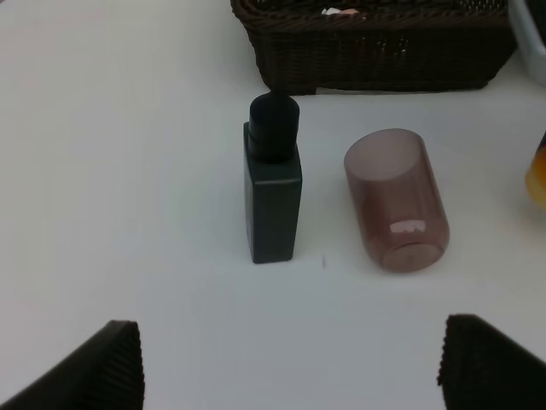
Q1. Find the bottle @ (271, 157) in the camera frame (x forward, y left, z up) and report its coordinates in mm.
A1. (323, 0, 28)

